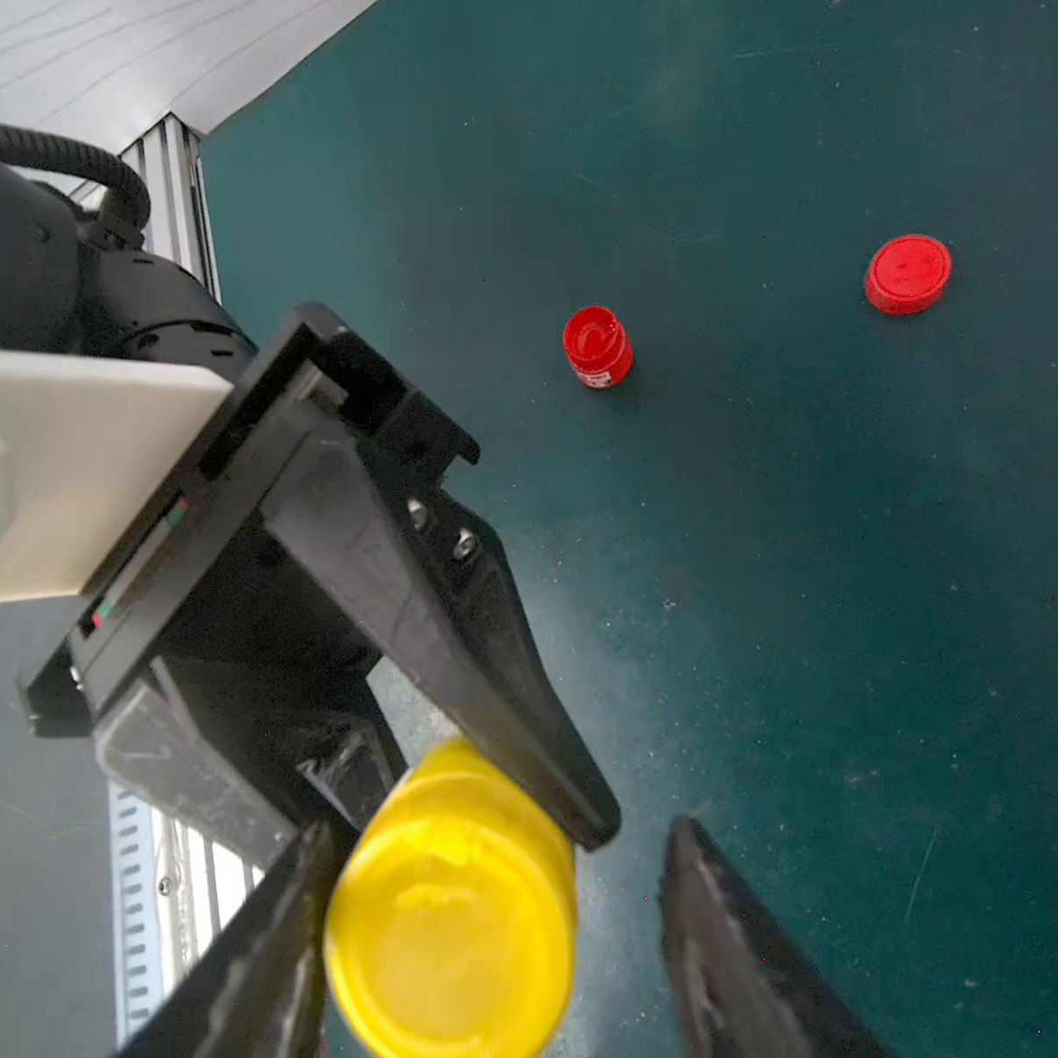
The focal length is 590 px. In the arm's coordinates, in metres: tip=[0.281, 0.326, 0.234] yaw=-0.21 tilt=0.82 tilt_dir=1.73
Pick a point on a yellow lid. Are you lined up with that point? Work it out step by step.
Yellow lid: pixel (450, 931)
Going straight down, the gripper lands at: (489, 856)
Error right in the image ~ -0.001 m
Error up in the image ~ -0.006 m
Image right, in the arm's axes = (cos(yaw), sin(yaw)) = (cos(-0.21), sin(-0.21)) = (0.978, -0.208)
Image up, in the arm's axes = (-sin(yaw), cos(yaw)) = (0.208, 0.978)
Move = error right * image right + error up * image up = -0.001 * (0.978, -0.208) + (-0.006) * (0.208, 0.978) = (-0.002, -0.006) m
Target = tip + move = (0.281, 0.326) + (-0.002, -0.006) = (0.279, 0.320) m
Length of the move = sqrt((-0.002)**2 + (-0.006)**2) = 0.006 m
Lined up (within 0.02 m)? 0.006 < 0.02, so yes
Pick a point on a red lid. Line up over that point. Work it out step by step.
Red lid: pixel (908, 273)
Going straight down, the gripper lands at: (489, 856)
Error right in the image ~ 0.136 m
Error up in the image ~ 0.209 m
Image right, in the arm's axes = (cos(yaw), sin(yaw)) = (cos(-0.21), sin(-0.21)) = (0.978, -0.208)
Image up, in the arm's axes = (-sin(yaw), cos(yaw)) = (0.208, 0.978)
Move = error right * image right + error up * image up = 0.136 * (0.978, -0.208) + 0.209 * (0.208, 0.978) = (0.176, 0.176) m
Target = tip + move = (0.281, 0.326) + (0.176, 0.176) = (0.457, 0.502) m
Length of the move = sqrt(0.176**2 + 0.176**2) = 0.249 m
Lined up to begin with (within 0.02 m)? 0.249 >= 0.02, so no
